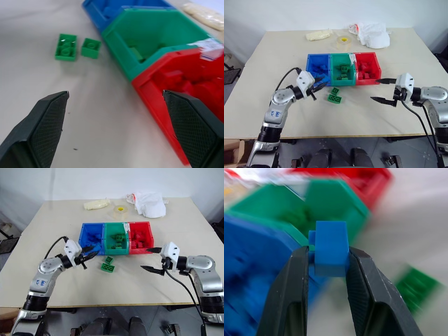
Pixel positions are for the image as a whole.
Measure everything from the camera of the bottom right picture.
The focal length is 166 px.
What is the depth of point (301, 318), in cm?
6.1
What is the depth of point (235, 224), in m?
0.205
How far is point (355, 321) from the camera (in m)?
0.072
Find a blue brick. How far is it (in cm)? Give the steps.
Location: (331, 246)
Endpoints: (329, 221), (329, 277)
Size in pixels = 277 - 221 = 56 px
Physical size ~ 3.3 cm
Distance from the camera = focal length * physical size / size in pixels = 166 * 3.3 / 56 = 9.8 cm
